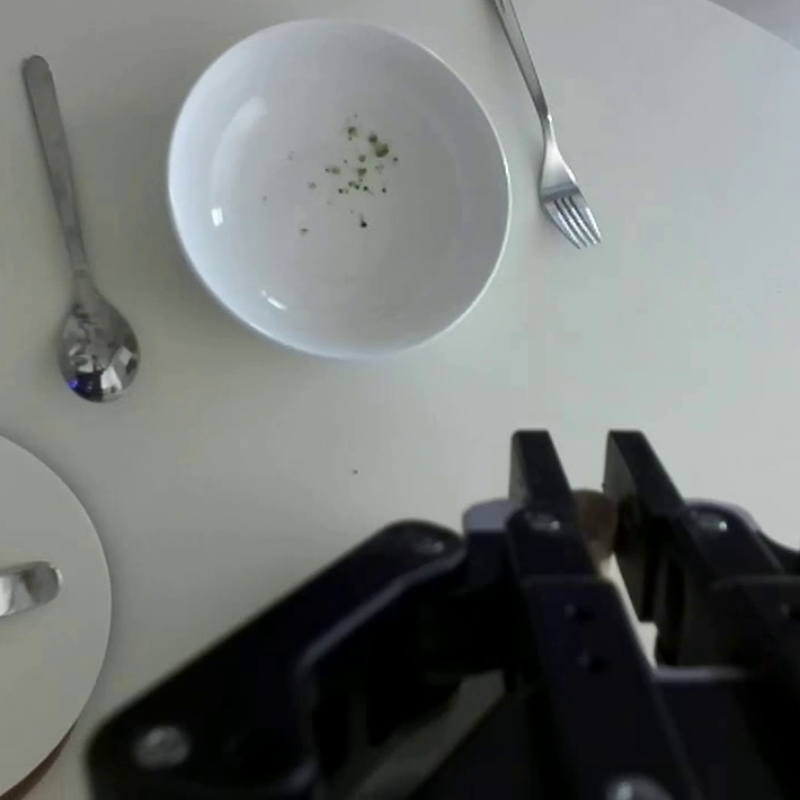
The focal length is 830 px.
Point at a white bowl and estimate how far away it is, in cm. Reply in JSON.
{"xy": [343, 223], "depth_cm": 47.2}
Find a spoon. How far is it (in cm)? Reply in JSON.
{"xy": [97, 336], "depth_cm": 42.2}
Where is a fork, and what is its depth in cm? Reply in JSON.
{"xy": [562, 201], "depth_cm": 51.5}
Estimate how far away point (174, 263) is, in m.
0.453
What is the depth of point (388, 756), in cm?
11.2
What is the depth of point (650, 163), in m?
0.537
